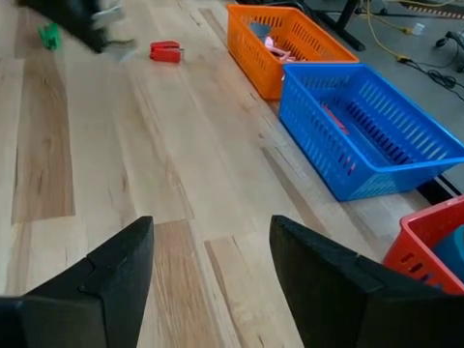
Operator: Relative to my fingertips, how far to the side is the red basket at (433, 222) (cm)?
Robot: 16.2 cm to the right
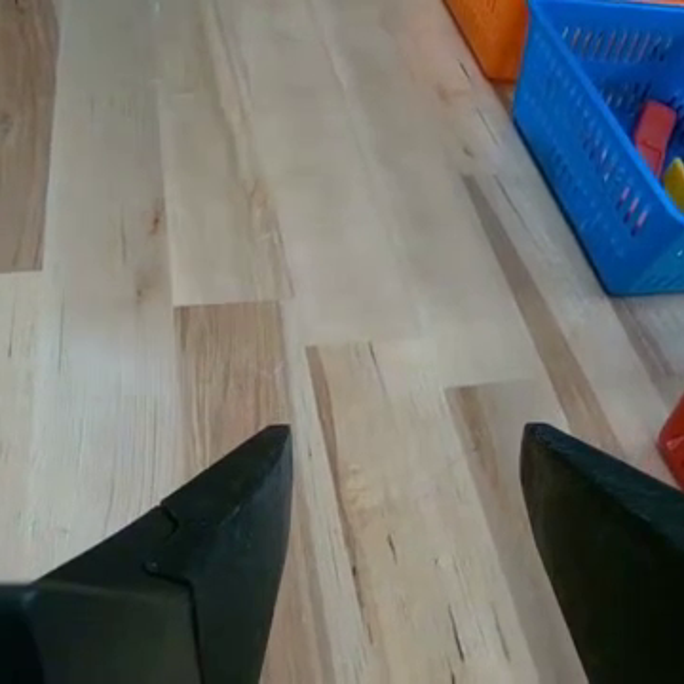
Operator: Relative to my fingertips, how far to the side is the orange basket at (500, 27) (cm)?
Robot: 6.3 cm to the right
